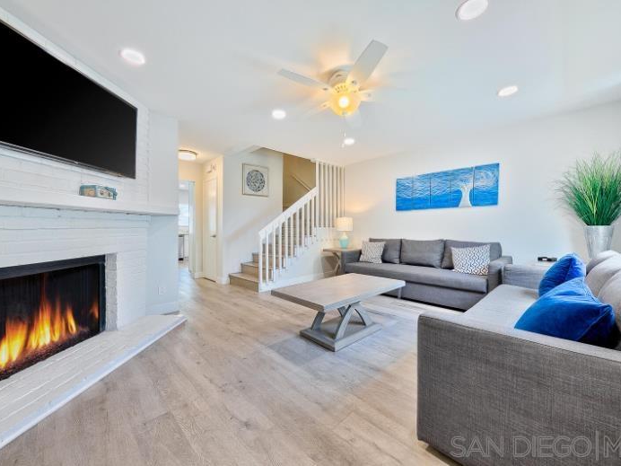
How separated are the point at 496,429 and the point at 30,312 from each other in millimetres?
2894

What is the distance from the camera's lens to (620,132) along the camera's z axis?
8.77 feet

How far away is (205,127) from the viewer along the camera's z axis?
11.1 ft

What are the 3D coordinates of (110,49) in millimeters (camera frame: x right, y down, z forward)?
(-1491, -1370, 1931)

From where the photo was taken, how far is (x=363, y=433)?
4.22 feet

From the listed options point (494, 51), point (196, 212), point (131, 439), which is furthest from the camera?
point (196, 212)

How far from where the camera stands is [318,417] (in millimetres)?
1393

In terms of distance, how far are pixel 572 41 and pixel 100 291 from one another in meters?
4.36

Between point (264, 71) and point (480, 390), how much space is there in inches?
100

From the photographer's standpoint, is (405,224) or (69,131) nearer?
(69,131)

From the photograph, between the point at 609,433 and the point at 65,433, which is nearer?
the point at 609,433

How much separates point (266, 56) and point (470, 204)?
3380 mm

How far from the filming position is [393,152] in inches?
179

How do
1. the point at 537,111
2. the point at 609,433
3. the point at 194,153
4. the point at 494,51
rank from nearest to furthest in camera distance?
the point at 609,433 → the point at 494,51 → the point at 537,111 → the point at 194,153

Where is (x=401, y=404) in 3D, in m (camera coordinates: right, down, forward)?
(0.54, 1.02, 1.49)

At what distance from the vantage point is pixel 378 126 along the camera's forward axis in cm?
332

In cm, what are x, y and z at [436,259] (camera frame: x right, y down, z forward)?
(191, 39, 378)

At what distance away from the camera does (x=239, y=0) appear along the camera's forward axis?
1.50 meters

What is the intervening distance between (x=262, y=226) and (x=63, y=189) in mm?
3432

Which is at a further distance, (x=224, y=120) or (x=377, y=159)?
(x=377, y=159)

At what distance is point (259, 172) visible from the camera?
5.17 m

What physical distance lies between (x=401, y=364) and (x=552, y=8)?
2.54 m

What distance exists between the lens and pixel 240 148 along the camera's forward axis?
166 inches
